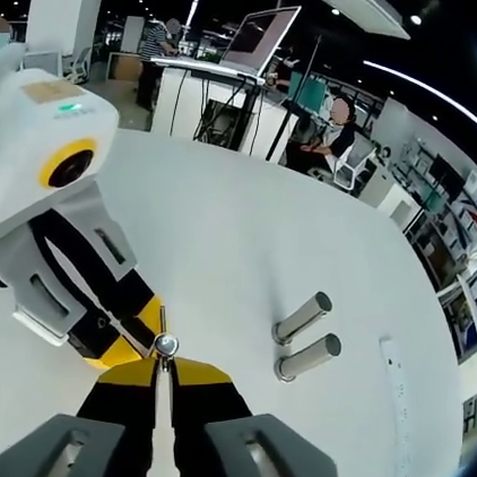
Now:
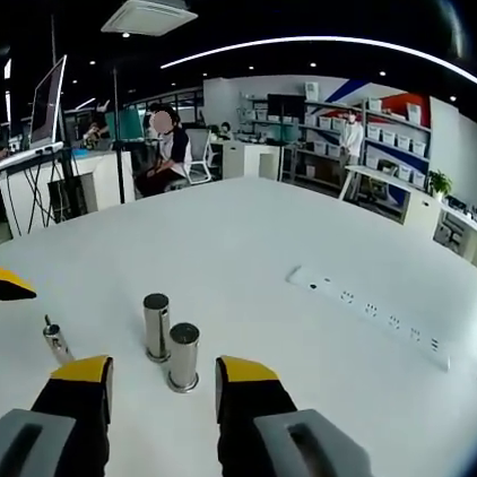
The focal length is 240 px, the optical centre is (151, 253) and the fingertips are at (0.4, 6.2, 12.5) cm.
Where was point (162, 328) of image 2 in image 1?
[308, 322]
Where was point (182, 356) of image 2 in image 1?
[310, 357]
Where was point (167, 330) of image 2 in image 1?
[317, 330]
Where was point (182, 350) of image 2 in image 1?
[317, 354]
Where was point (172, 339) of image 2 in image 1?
[324, 343]
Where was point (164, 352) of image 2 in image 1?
[287, 338]
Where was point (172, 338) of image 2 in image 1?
[325, 342]
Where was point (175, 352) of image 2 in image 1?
[311, 351]
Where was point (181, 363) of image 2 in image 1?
[302, 361]
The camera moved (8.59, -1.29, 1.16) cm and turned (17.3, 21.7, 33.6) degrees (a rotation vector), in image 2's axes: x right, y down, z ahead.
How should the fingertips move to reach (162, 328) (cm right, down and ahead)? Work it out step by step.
Same point in image 1: (308, 322)
Lens distortion: too large to triangulate
Depth ≈ 18.1 cm
Right of the camera ≈ 0.9 cm
Down from the camera ≈ 5.9 cm
From the fingertips = (right, down, depth) - fingertips = (0.9, 5.9, 18.1) - (0.4, 6.2, 12.5) = (0.5, -0.3, 5.6) cm
Between the fingers? no
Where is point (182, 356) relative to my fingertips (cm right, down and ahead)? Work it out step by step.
Same point in image 1: (310, 357)
Lens distortion: too large to triangulate
Depth ≈ 14.5 cm
Right of the camera ≈ 2.0 cm
Down from the camera ≈ 6.7 cm
From the fingertips = (right, down, depth) - fingertips = (2.0, 6.7, 14.5) - (0.4, 6.2, 12.5) = (1.6, 0.5, 2.0) cm
Between the fingers? no
